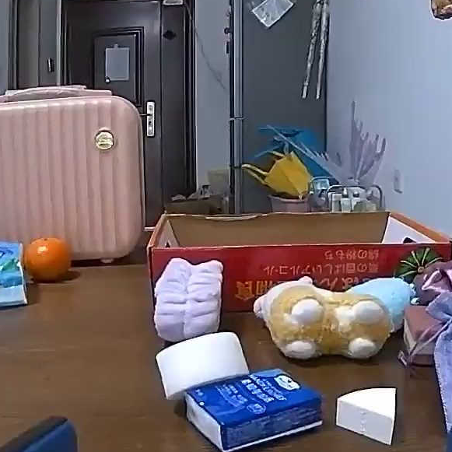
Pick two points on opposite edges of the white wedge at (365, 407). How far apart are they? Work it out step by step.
Real span ≈ 3.1 cm
Opposite edges: (364, 437), (367, 389)
Span in pixels = sqrt((367 - 364)^2 + (437 - 389)^2) = 48 px
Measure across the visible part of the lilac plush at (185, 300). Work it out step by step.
Real span ≈ 6.0 cm
Opposite edges: (154, 299), (221, 303)
Span in pixels = sqrt((221 - 154)^2 + (303 - 299)^2) = 67 px
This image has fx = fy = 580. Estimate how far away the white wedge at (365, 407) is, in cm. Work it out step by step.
Distance = focal length * real span / span in pixels = 580 * 3.1 / 48 = 37.5 cm
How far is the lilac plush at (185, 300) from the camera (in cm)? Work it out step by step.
Distance = focal length * real span / span in pixels = 580 * 6.0 / 67 = 51.9 cm
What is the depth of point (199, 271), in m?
0.55
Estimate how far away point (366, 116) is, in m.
2.62
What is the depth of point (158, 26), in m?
4.67
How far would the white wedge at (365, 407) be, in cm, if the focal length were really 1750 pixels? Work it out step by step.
Distance = focal length * real span / span in pixels = 1750 * 3.1 / 48 = 113.0 cm
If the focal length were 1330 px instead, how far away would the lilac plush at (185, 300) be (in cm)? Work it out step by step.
Distance = focal length * real span / span in pixels = 1330 * 6.0 / 67 = 119.1 cm
